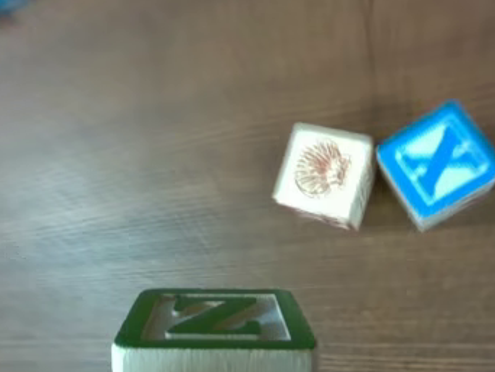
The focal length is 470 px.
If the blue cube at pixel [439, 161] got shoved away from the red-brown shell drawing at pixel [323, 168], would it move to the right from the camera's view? yes
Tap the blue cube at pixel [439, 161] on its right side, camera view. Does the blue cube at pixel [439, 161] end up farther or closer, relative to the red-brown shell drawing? closer
